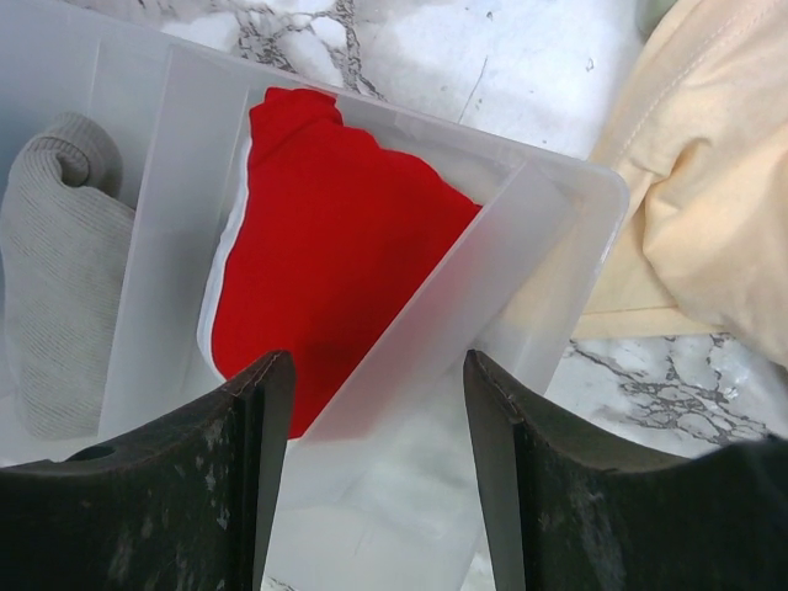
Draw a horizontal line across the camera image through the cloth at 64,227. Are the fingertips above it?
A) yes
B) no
B
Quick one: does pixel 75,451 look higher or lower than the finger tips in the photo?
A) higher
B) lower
B
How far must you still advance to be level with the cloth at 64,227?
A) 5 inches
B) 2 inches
B
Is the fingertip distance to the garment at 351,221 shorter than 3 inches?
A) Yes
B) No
A
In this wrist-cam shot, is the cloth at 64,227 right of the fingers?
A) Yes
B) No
B
